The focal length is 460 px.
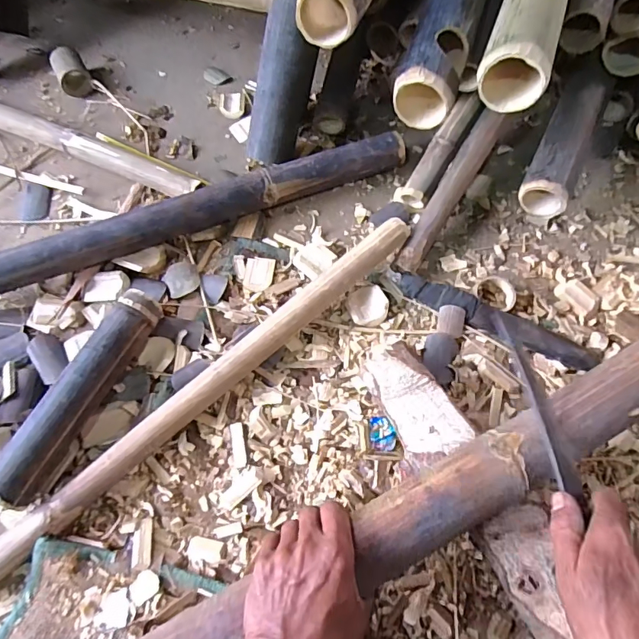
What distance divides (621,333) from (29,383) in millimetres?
746

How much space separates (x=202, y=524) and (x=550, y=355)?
45.5cm

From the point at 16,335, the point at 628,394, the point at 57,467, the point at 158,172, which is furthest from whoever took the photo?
the point at 158,172

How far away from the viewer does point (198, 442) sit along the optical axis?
0.55 m

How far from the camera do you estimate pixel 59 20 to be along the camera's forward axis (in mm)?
883

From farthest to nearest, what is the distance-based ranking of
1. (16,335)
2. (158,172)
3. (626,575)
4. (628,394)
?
(158,172) > (16,335) > (628,394) > (626,575)

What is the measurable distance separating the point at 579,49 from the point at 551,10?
0.11m

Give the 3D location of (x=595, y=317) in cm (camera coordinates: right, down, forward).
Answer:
(36.2, -0.4, 60.5)

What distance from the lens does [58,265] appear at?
602 millimetres

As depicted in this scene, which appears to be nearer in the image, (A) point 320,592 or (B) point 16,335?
(A) point 320,592

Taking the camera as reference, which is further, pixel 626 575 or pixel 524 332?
pixel 524 332

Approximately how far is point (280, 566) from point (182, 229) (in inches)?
17.37

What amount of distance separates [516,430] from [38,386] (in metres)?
0.56

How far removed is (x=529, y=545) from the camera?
0.46 meters

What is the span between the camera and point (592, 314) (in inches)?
23.65

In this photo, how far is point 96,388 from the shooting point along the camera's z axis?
54.4 cm

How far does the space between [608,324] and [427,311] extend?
0.23 meters

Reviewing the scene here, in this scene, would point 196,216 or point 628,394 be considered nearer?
point 628,394

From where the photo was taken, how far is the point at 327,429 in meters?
0.55

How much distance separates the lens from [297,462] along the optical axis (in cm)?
55.0

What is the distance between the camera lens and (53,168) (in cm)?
74.2

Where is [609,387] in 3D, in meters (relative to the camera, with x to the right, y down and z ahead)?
(0.281, 0.064, 0.451)

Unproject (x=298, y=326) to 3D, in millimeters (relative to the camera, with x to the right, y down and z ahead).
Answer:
(-26, 7, 584)
